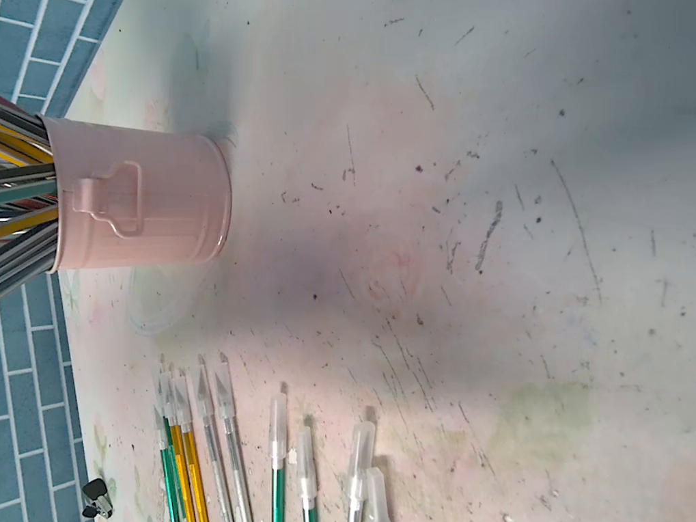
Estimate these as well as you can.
To get the pink cup out of the picture by the longest sideways route, do I slide it right or left?
right
If this image were rotated a full 360 degrees, on which side of the translucent whitish protective cap near (x=362, y=441) would the pink cup be, left or right?
left
